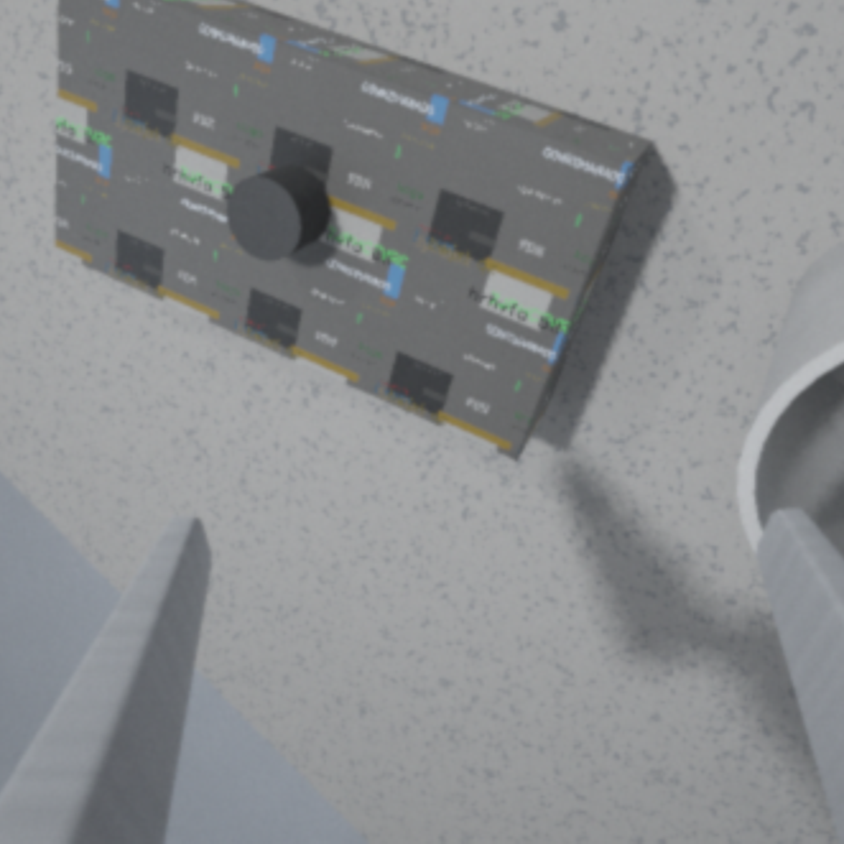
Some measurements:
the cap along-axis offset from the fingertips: 4.3 inches
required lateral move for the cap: left
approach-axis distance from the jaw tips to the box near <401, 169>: 4.6 inches
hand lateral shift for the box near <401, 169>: left by 0.6 inches
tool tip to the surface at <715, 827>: 10.6 inches
